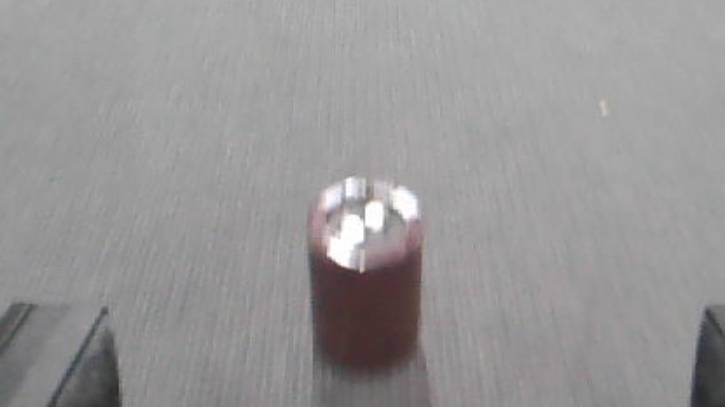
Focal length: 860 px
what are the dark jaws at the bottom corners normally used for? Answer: they're normally used for gripping and holding things.
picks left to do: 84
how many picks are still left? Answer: 84 picks
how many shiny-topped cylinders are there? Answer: there's just one.
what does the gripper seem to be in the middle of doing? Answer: it seems to be lining up to pick up a dark reddish cylinder with a shiny top.
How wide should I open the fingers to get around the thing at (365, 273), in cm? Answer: 2.8 cm
